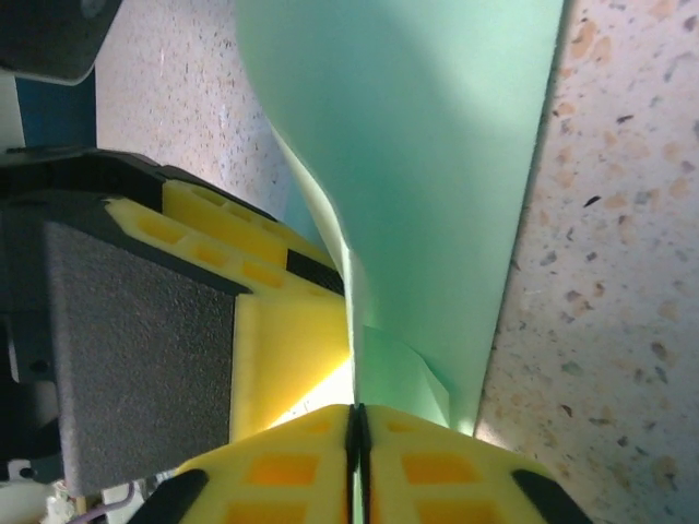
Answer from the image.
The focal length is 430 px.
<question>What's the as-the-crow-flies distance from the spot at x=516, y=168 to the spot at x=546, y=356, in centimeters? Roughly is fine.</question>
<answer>4 cm</answer>
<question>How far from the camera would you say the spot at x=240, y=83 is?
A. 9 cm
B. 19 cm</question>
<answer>B</answer>
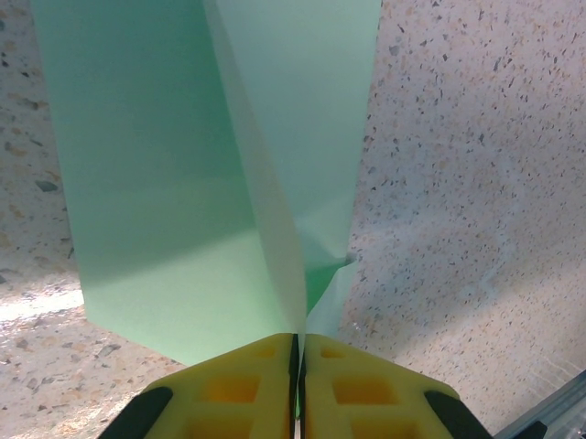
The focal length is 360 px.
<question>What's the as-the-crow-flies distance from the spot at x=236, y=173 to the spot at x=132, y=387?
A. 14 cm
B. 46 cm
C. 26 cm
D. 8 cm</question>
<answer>D</answer>
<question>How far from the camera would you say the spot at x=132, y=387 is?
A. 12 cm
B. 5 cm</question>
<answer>A</answer>
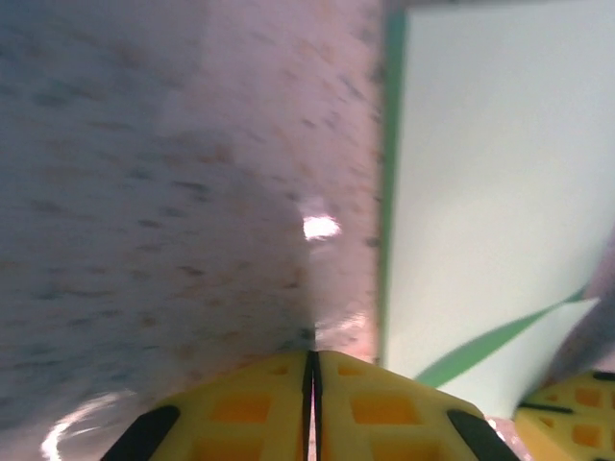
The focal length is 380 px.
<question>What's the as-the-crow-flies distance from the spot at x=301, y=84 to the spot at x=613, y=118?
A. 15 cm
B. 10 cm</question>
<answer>B</answer>
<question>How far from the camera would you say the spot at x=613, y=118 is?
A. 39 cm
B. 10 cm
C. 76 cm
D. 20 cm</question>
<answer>B</answer>
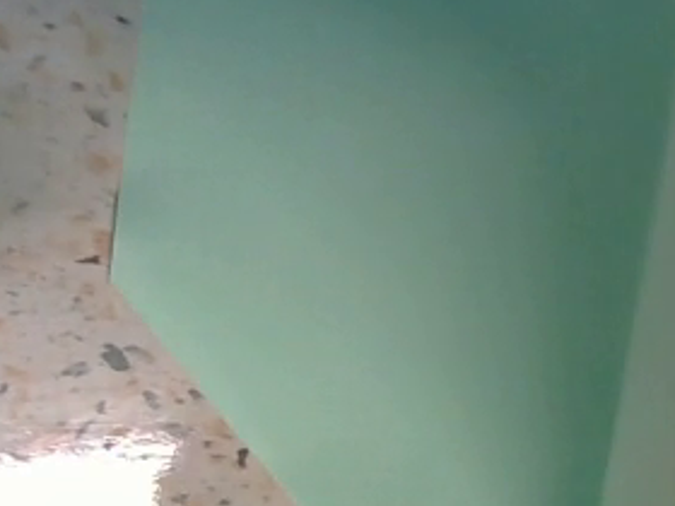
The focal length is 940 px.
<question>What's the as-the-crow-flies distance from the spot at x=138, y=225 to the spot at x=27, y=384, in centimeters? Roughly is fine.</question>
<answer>3 cm</answer>
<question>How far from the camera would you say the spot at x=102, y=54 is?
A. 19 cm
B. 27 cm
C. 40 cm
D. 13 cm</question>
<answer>D</answer>
